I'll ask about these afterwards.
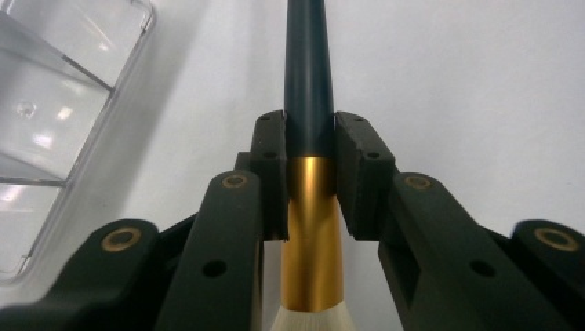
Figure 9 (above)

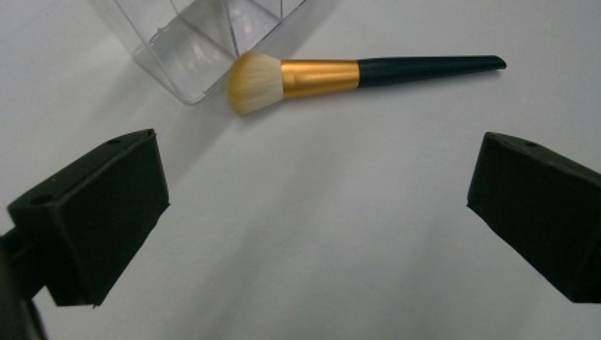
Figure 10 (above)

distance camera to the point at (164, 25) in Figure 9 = 13 centimeters
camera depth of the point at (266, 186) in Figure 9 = 8 centimeters
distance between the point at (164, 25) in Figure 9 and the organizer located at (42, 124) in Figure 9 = 7 centimeters
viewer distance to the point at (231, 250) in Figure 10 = 17 centimeters
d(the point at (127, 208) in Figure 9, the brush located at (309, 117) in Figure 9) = 8 centimeters
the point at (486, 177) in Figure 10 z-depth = 8 centimeters
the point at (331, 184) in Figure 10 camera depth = 18 centimeters
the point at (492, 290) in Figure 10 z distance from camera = 16 centimeters
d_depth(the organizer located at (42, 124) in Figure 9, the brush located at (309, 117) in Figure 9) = 2 centimeters
